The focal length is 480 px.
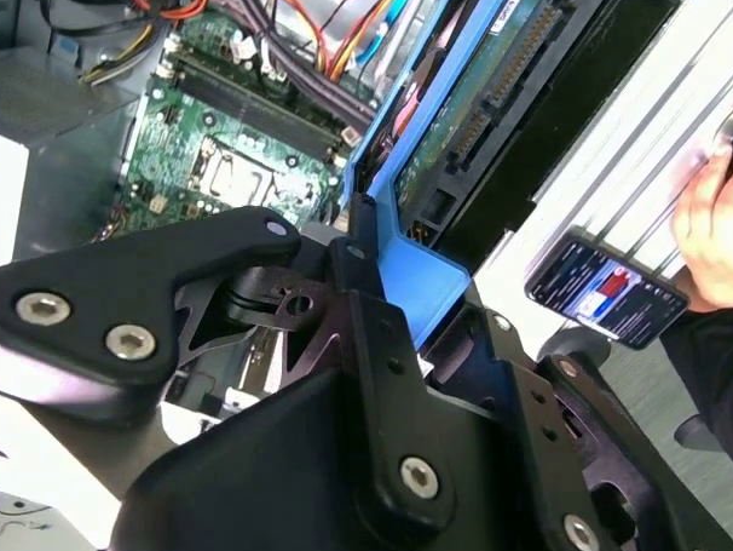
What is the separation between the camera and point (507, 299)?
1.642 feet

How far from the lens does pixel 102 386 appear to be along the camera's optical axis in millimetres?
62

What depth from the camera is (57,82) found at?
0.345 meters

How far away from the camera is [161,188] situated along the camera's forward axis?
42.5 cm

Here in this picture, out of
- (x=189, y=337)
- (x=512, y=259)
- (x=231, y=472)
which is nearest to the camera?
(x=231, y=472)

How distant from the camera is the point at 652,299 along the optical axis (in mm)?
488

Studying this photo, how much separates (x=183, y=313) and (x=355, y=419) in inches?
1.59

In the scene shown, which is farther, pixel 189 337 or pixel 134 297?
pixel 189 337

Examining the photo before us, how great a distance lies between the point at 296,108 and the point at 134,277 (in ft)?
1.057

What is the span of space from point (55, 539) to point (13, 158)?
7.388 feet

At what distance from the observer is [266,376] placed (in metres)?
0.429

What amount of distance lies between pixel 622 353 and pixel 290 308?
172.0 centimetres

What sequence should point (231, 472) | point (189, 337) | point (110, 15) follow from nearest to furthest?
point (231, 472) → point (189, 337) → point (110, 15)

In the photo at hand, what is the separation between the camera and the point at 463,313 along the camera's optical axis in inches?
5.22

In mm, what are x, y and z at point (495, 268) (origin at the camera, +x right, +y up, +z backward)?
(130, 7, -482)

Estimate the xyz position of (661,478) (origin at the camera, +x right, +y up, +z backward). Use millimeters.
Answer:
(57, -39, -91)

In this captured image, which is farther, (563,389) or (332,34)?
(332,34)

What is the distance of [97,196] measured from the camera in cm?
40.1

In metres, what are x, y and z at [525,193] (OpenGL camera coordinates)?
(0.042, 0.022, -0.127)

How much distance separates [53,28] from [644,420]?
6.575 ft

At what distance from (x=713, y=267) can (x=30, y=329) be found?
52.2 cm

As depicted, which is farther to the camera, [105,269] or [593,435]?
[593,435]

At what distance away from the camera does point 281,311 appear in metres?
0.109
